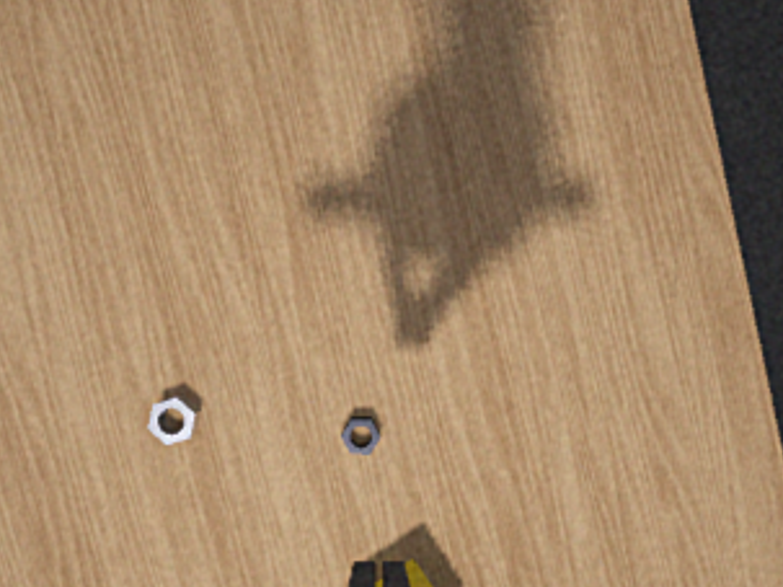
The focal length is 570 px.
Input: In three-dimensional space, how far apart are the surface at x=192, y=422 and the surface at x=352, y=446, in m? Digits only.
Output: 0.074
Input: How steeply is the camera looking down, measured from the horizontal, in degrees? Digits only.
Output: 88
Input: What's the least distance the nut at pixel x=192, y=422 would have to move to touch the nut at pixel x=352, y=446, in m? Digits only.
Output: 0.067
